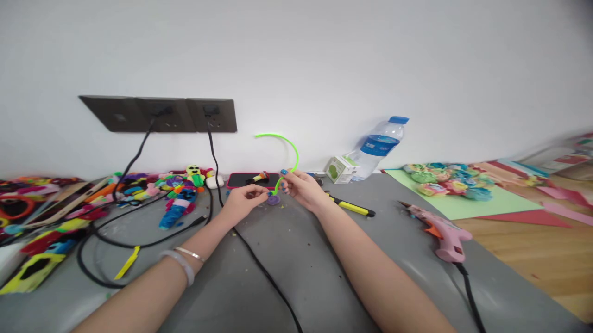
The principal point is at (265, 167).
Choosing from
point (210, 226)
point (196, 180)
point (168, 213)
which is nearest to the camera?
point (210, 226)

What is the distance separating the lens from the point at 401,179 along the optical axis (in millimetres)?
448

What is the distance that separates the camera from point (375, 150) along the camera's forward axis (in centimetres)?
34.1

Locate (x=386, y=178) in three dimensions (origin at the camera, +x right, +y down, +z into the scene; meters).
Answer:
(0.383, 0.045, 0.456)

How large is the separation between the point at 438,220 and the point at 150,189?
633mm

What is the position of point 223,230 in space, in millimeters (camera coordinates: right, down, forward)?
(-73, 147, 253)

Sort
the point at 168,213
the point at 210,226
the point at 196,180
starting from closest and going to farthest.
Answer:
the point at 210,226, the point at 168,213, the point at 196,180

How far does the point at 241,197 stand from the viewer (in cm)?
28.4

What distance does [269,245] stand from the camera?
267 millimetres

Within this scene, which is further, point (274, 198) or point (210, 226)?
point (274, 198)

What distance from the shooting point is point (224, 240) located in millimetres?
273

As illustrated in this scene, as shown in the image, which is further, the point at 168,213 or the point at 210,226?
the point at 168,213

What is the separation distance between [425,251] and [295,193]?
0.27m

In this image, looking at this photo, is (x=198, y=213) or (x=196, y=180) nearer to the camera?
(x=198, y=213)

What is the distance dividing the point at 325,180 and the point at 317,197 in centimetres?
18.6

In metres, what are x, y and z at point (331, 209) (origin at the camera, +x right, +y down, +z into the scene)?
(0.114, 0.096, 0.248)

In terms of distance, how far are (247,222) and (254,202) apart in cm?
6.8

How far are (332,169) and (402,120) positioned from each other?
0.21m

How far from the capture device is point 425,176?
0.42 meters

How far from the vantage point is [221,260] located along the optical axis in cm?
24.6

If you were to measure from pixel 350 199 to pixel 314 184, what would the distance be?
15.3cm

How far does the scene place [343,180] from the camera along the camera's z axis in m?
0.40

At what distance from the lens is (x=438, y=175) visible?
1.402 feet
